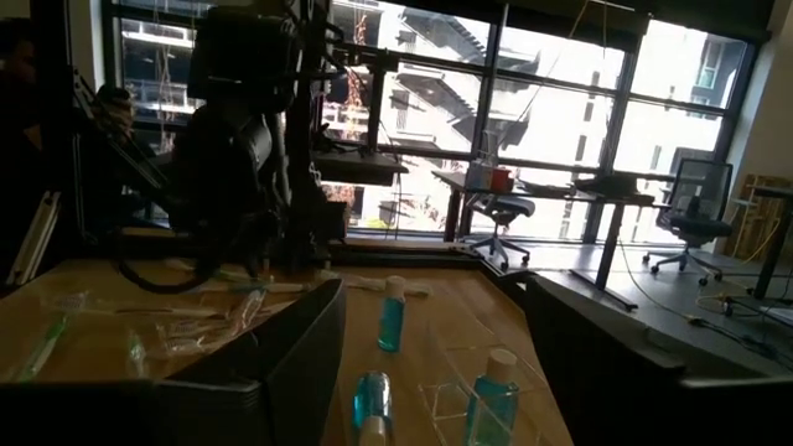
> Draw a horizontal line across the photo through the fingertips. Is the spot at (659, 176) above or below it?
Above
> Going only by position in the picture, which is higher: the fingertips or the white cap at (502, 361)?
The fingertips
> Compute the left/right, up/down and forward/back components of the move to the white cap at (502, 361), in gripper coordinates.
Right 0.070 m / down 0.166 m / forward 0.173 m
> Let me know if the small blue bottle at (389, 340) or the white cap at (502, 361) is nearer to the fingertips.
The white cap
